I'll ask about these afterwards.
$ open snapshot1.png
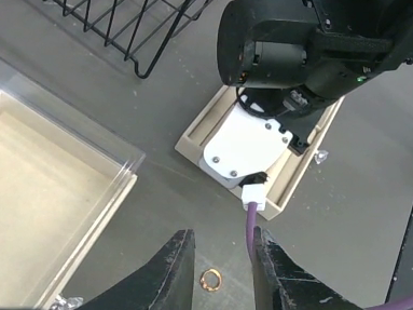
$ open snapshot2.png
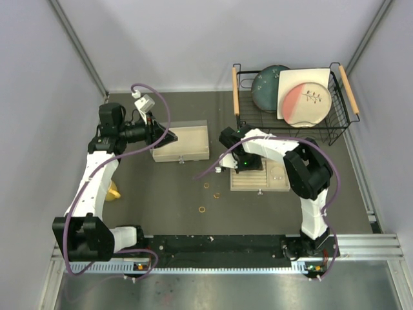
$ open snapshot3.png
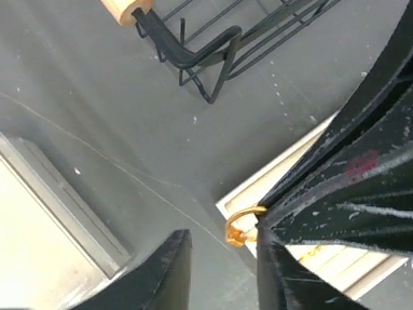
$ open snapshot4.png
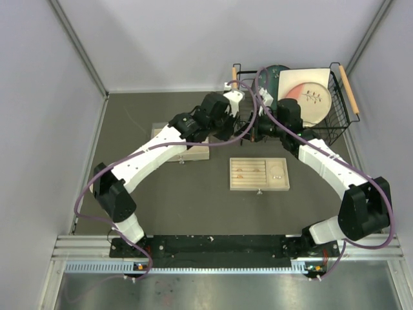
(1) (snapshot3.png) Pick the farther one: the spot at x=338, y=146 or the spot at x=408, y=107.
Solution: the spot at x=338, y=146
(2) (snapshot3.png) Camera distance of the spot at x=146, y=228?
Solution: approximately 37.0cm
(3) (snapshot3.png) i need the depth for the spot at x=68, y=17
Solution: approximately 38.9cm
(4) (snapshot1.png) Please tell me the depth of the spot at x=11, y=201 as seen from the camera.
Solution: approximately 33.6cm
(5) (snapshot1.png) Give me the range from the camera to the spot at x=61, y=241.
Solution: approximately 33.5cm
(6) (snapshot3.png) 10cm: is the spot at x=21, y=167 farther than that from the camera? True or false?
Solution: true
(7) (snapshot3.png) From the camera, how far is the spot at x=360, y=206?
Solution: approximately 12.7cm
